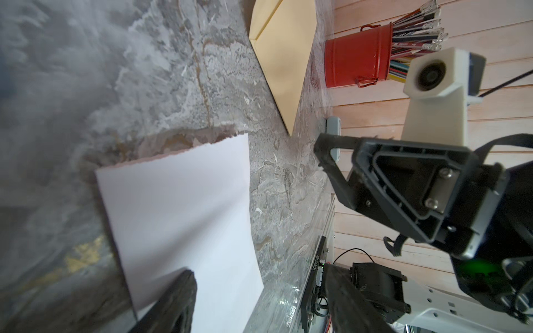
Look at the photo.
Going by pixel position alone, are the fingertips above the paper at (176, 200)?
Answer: no
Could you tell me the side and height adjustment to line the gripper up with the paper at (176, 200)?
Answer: left 4.0 centimeters; up 3.7 centimeters
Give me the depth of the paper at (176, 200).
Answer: approximately 8.7 centimeters
